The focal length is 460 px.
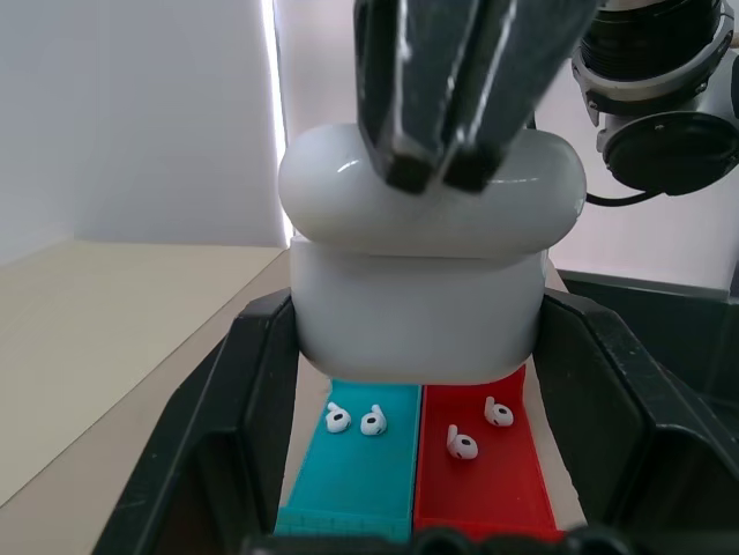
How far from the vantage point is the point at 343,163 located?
0.07 metres

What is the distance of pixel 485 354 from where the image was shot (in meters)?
0.09

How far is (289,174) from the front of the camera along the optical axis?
7.4 cm

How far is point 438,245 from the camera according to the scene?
7.7 centimetres

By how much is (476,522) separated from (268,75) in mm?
905

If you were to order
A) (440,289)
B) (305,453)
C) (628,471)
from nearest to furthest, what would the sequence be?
(628,471) → (440,289) → (305,453)

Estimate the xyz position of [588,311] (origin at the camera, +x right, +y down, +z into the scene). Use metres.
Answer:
(0.038, 0.006, 0.079)

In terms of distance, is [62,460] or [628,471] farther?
[62,460]

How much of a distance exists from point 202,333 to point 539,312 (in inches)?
18.15

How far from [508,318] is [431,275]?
1.7 centimetres

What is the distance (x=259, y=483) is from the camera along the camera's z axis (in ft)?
0.21

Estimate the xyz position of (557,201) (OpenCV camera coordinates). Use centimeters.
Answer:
(3.0, -1.2, 7.3)

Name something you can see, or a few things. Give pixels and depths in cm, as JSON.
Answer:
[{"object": "white case", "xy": [416, 272], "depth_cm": 8.4}]

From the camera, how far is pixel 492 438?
305mm

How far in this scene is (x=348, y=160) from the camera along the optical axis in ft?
0.23

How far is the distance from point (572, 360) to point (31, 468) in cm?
37.1

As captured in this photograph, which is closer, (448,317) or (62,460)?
(448,317)

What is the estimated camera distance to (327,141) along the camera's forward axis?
0.238 feet
